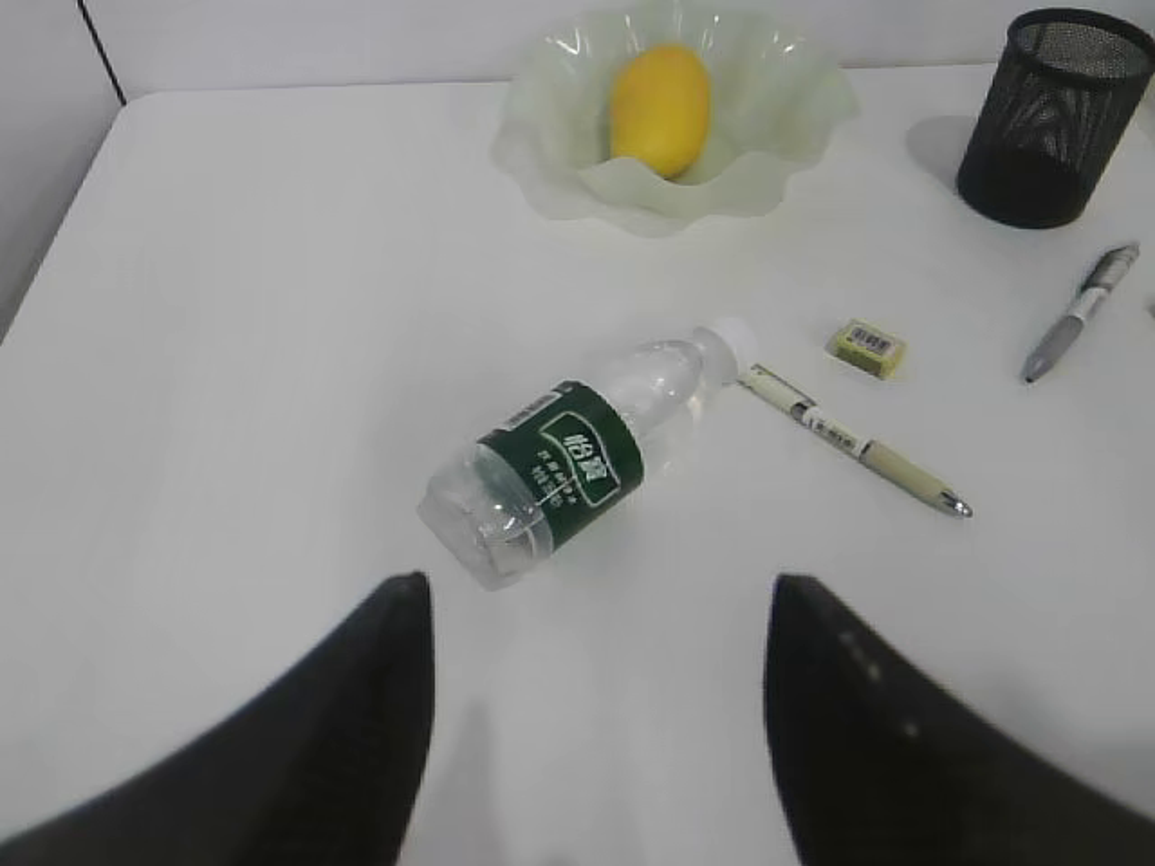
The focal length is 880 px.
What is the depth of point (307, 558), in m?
0.401
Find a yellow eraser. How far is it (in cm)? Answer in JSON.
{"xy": [859, 343], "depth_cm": 47.1}
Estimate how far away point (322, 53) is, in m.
0.641
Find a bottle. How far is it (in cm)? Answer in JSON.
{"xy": [571, 455], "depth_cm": 37.0}
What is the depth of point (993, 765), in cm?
7.5
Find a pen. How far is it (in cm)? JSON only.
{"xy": [760, 379], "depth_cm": 46.1}
